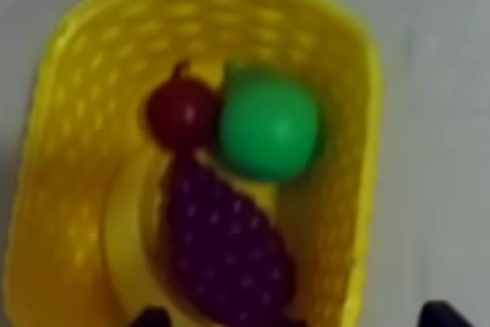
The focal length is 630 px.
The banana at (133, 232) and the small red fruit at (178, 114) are 0.083 m apart.
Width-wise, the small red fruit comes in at 0.050 m.
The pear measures 0.066 m across.
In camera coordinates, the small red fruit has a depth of 0.395 m.
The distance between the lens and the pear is 0.380 m.
